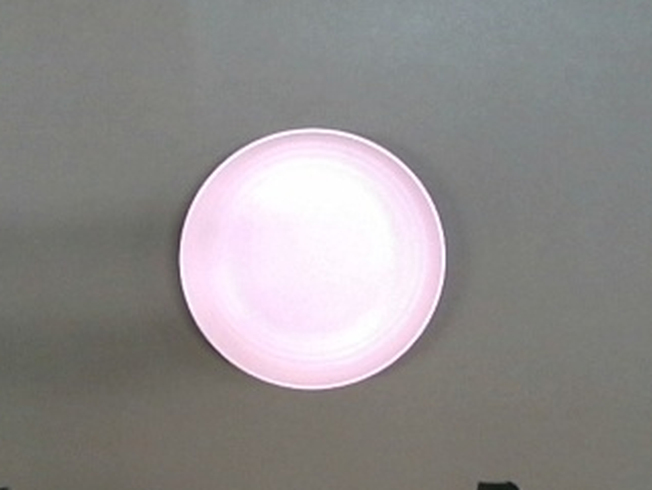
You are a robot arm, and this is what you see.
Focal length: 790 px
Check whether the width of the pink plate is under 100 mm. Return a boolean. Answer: False
